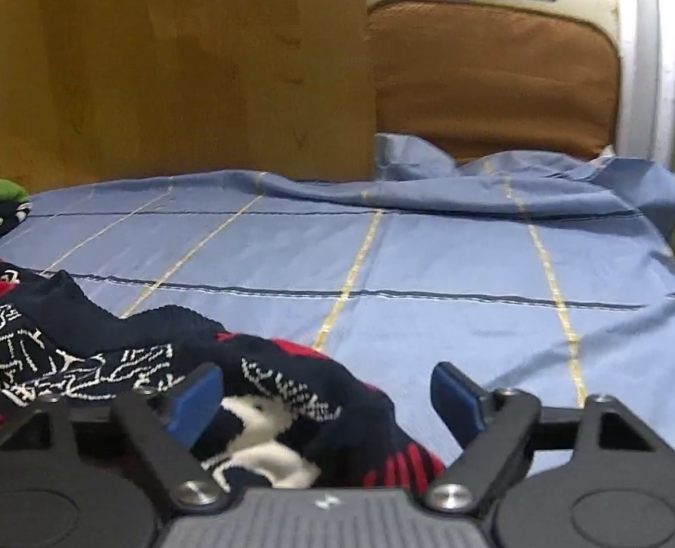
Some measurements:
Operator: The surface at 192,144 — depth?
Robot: Roughly 538 millimeters from the viewpoint.
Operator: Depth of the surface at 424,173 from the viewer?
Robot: The depth is 454 millimeters.
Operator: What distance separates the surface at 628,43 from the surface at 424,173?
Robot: Looks like 315 millimeters.
